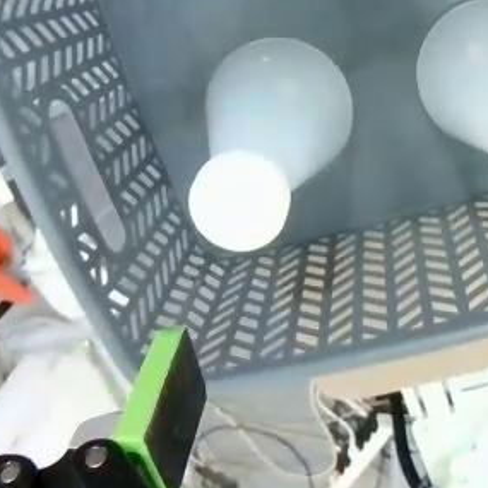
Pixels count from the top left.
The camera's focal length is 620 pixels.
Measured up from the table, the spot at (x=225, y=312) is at 7 centimeters.
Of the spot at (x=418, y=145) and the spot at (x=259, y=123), the spot at (x=259, y=123) is higher.
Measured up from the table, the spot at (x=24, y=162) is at 12 centimeters.
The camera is 35 centimeters above the table.
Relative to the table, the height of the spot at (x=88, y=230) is 10 centimeters.
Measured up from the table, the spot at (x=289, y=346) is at 11 centimeters.
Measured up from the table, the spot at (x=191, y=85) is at 0 centimeters.
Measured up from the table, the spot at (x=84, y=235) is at 10 centimeters.
